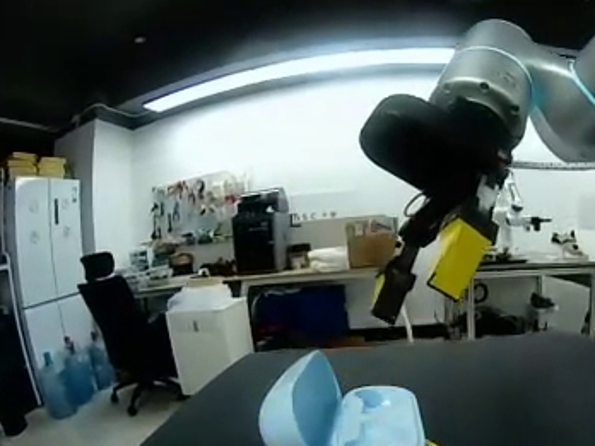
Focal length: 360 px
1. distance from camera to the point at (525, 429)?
10.6 inches
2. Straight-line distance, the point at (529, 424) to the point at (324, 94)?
130.6 inches
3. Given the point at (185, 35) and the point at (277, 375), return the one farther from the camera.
the point at (185, 35)
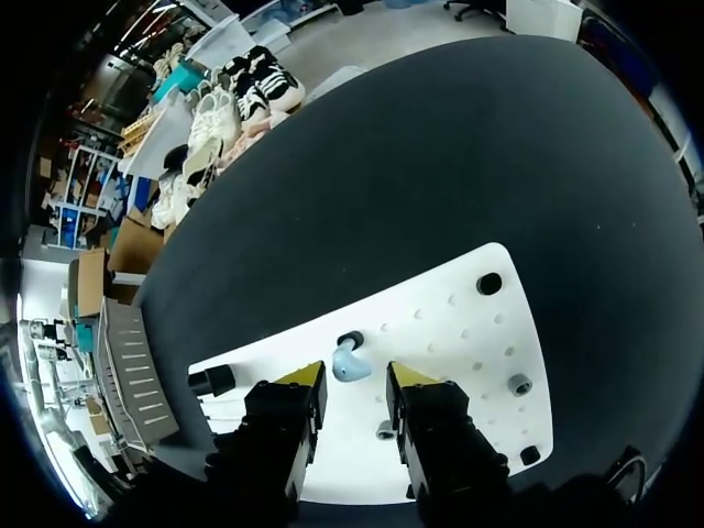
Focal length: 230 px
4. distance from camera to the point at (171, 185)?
23.0 inches
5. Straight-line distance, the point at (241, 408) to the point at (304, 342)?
4.0 inches
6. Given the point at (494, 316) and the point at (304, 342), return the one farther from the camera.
the point at (304, 342)
